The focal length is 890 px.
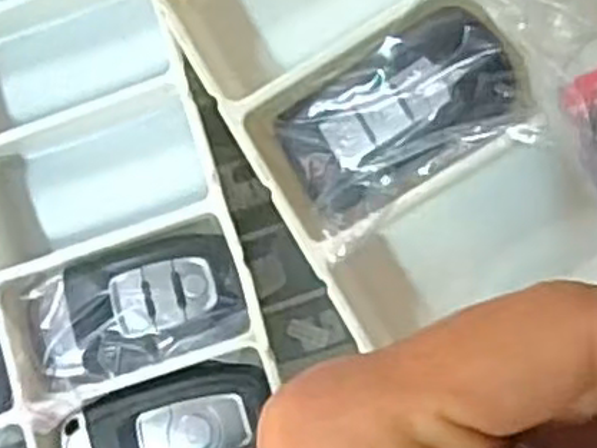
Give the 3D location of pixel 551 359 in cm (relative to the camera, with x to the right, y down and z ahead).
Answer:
(3.5, 1.8, 12.4)

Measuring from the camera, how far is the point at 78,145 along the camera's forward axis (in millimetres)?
329

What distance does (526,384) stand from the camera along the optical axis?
124mm

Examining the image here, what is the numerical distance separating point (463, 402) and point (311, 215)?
0.426ft

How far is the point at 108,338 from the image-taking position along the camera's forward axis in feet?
1.008

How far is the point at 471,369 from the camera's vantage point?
0.123m

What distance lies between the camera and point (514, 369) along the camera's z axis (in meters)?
0.123

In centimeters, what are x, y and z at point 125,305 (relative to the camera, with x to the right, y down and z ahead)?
(-5.9, 2.7, 30.9)

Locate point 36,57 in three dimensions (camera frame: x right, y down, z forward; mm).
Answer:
(-100, -63, 335)

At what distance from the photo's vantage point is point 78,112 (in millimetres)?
325

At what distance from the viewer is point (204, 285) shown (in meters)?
0.306

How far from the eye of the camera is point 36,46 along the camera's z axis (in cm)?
33.6

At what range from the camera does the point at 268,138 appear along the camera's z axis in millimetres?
251

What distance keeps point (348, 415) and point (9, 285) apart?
0.721ft
